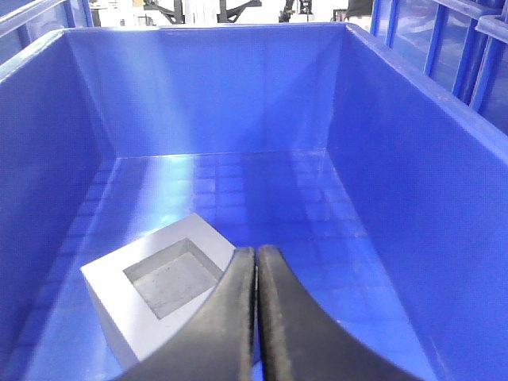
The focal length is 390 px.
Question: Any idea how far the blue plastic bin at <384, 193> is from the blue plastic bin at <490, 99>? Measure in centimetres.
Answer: 26.1

